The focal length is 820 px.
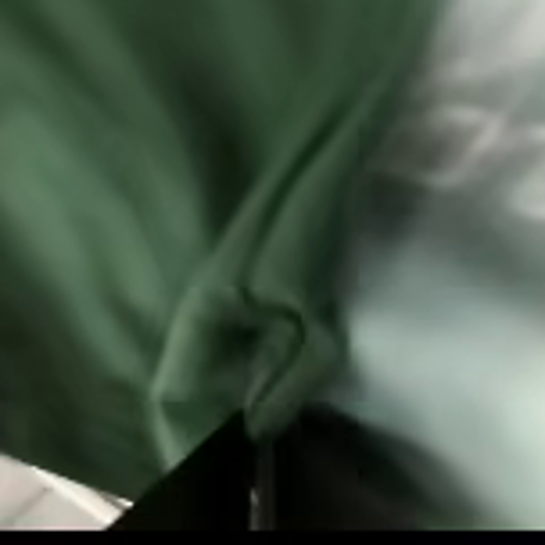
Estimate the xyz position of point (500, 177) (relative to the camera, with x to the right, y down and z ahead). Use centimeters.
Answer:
(3.4, -1.4, 12.5)

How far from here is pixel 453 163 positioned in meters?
0.128

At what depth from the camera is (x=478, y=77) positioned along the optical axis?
0.381 feet

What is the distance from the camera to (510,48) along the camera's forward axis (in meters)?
0.110

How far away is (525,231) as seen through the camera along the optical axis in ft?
0.421

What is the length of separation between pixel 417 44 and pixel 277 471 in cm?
8.4

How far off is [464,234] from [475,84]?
28 millimetres

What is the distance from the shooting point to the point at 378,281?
15.7cm

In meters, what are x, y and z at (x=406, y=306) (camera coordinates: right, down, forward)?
(0.025, 0.006, 0.156)

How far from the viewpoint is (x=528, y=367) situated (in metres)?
0.147

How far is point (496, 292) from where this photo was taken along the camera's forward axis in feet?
0.459

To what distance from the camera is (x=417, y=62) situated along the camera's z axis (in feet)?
0.394

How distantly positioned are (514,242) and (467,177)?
0.042 ft

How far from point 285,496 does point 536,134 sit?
0.076 m

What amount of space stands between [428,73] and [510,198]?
0.075ft

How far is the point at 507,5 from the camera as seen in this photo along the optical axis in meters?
0.107

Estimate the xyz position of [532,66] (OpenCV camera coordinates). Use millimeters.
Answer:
(34, -27, 110)
